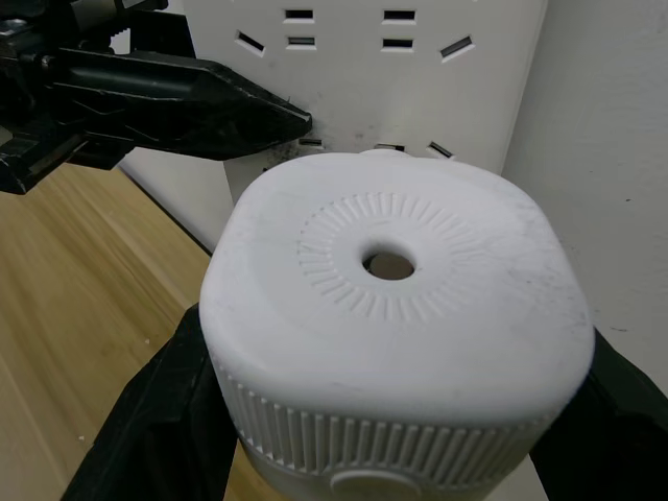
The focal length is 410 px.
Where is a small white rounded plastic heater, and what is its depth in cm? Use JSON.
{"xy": [398, 328], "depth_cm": 5.9}
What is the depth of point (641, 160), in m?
0.112
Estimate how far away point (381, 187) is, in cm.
7.6
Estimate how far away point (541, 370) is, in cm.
5.7
